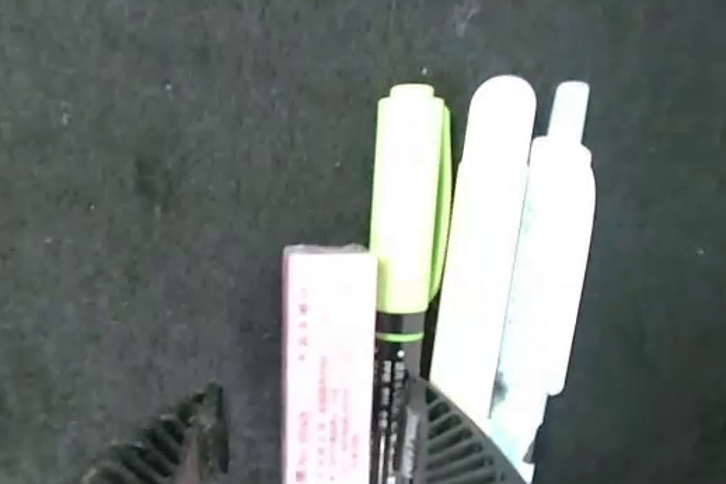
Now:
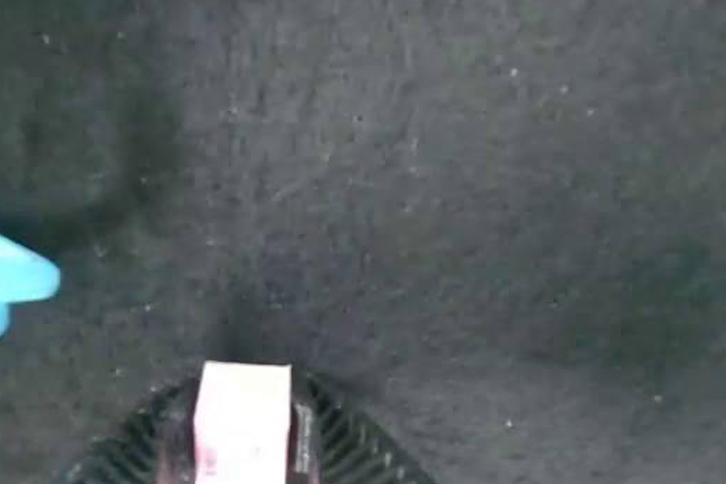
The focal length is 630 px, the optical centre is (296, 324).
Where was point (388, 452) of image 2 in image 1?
on the gripper
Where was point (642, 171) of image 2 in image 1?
out of view
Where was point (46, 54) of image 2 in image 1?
out of view
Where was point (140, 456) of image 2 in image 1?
on the gripper
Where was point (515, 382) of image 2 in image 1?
out of view
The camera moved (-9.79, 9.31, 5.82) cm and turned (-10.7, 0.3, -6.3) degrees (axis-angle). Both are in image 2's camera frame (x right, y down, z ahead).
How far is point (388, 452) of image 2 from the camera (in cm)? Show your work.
Same point in image 1: it moves with the camera, so can't triangulate
Estimated depth ≈ 10.5 cm
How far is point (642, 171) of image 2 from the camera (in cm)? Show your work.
Same point in image 1: out of view, so can't triangulate
Estimated depth ≈ 10.9 cm
